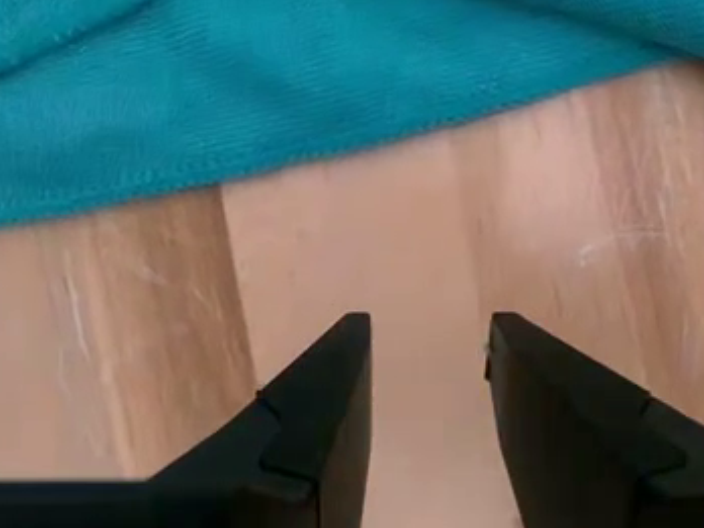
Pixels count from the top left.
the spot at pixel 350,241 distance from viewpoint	13 cm
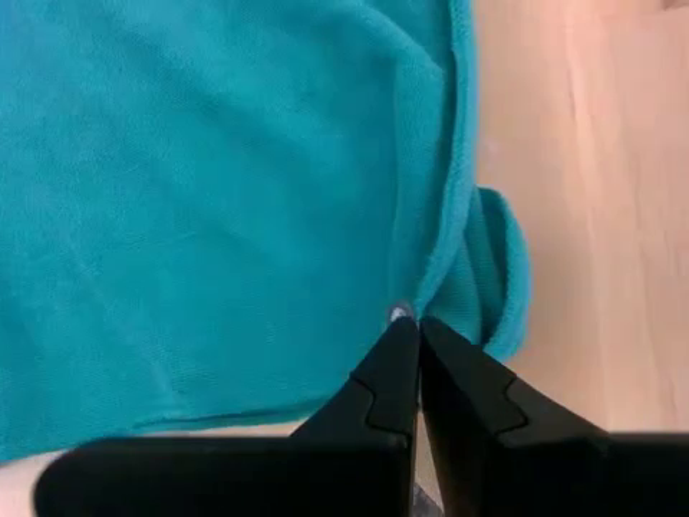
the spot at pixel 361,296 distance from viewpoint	17 cm
